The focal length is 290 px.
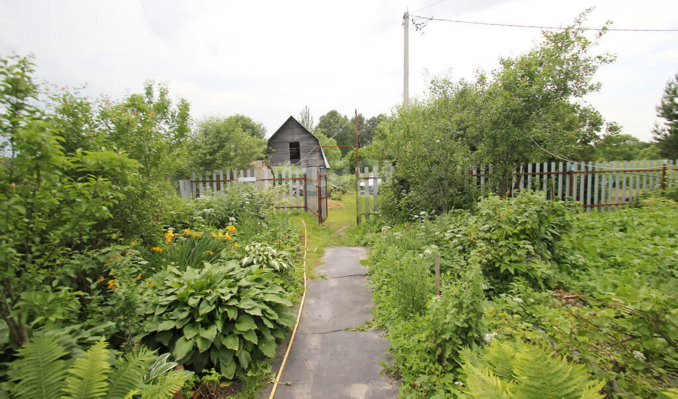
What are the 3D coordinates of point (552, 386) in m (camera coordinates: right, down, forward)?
(0.86, 0.75, 1.19)

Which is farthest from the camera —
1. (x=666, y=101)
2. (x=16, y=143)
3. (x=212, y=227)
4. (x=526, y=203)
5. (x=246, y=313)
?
(x=666, y=101)

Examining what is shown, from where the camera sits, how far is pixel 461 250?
4.27 meters

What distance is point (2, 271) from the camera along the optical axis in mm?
1539

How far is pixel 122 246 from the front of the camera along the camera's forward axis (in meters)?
2.73

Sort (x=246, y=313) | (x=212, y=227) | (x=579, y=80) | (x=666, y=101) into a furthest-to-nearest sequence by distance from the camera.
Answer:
(x=666, y=101) > (x=579, y=80) > (x=212, y=227) > (x=246, y=313)

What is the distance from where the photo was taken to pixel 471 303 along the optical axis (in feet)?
7.61

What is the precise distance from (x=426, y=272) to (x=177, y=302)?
272 centimetres

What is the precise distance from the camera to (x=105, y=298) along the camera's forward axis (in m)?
2.78

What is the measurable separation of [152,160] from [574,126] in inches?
372

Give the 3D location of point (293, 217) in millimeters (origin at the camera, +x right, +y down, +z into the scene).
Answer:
(-1415, 558, 9180)

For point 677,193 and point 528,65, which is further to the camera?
point 677,193

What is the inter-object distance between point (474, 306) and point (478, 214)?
247cm

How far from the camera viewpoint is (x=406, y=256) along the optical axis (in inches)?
163

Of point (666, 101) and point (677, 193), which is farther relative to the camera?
point (666, 101)

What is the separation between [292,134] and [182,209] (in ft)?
58.8

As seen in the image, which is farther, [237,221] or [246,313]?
[237,221]

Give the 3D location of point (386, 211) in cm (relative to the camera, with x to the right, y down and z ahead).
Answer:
(119, 30, 740)

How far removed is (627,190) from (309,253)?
871cm

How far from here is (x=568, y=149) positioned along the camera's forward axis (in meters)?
6.56

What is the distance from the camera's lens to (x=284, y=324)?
9.74 feet

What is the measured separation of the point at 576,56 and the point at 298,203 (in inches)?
308

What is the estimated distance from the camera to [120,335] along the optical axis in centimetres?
250
